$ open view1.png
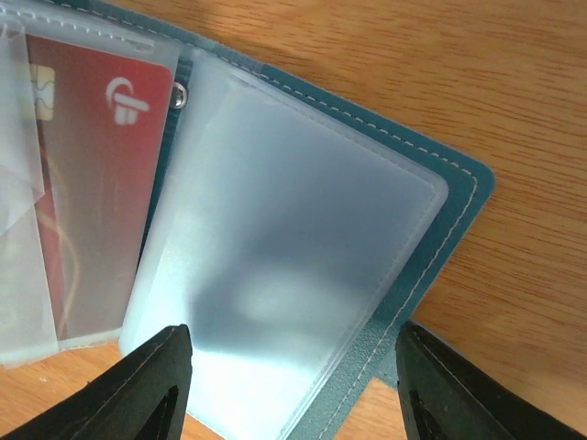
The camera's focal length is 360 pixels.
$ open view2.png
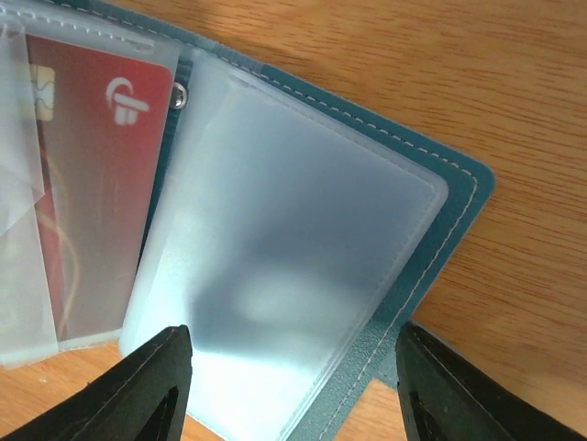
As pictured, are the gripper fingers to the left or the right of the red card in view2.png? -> Right.
